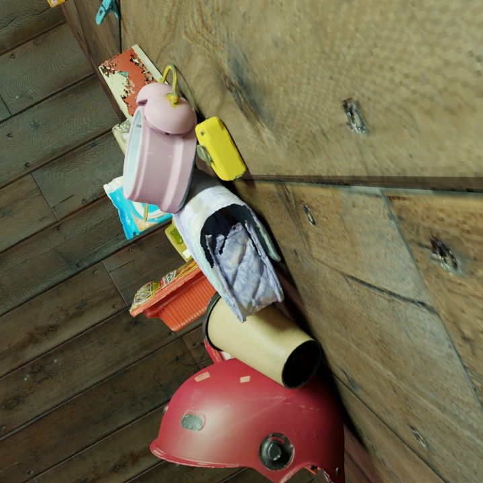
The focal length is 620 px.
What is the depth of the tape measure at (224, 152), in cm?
56.4
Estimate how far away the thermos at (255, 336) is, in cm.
71.9
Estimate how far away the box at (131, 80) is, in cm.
78.9
